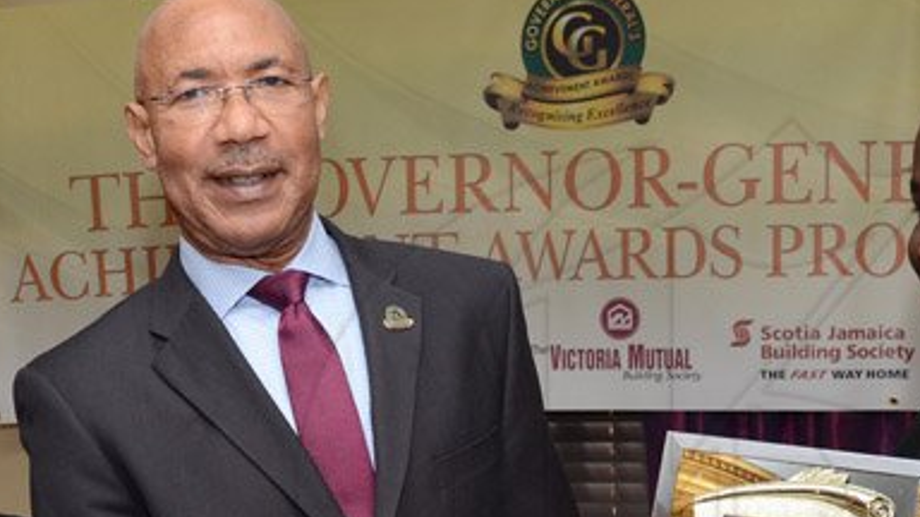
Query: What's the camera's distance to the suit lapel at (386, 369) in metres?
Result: approximately 1.79 metres
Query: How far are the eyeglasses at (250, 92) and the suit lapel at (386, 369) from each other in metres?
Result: approximately 0.25 metres
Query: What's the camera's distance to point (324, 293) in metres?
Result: approximately 1.84 metres
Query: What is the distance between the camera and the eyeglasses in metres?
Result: approximately 1.75 metres
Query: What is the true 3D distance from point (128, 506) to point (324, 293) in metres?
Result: approximately 0.26 metres
